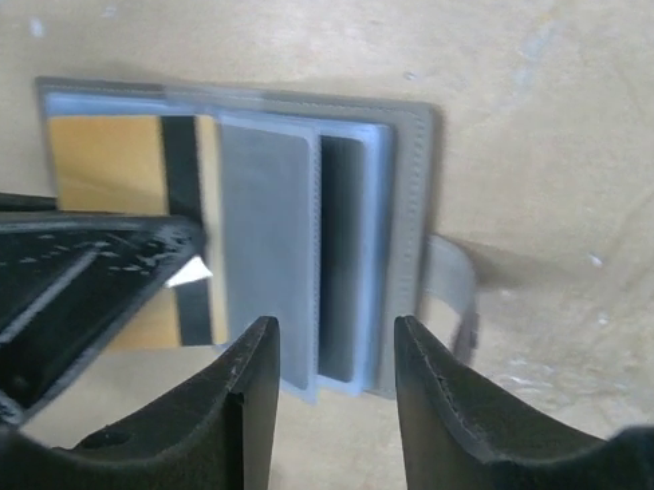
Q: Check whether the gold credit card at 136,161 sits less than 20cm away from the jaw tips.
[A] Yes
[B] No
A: A
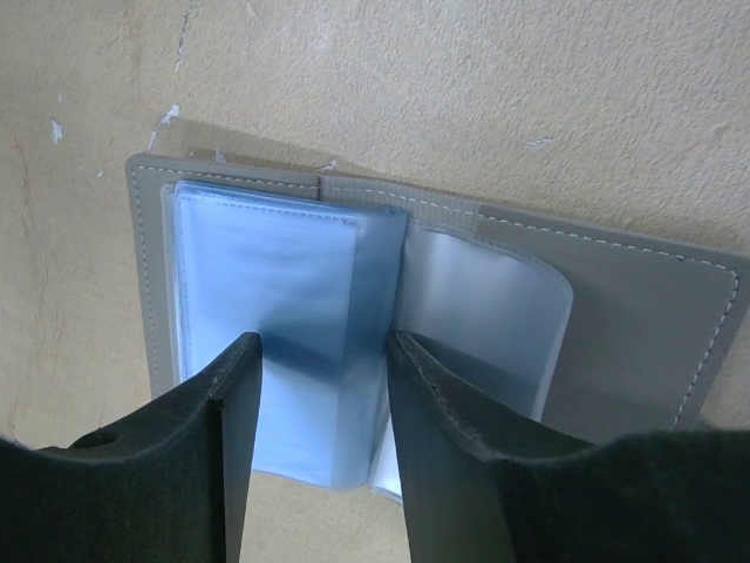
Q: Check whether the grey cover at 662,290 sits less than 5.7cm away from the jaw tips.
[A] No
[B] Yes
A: A
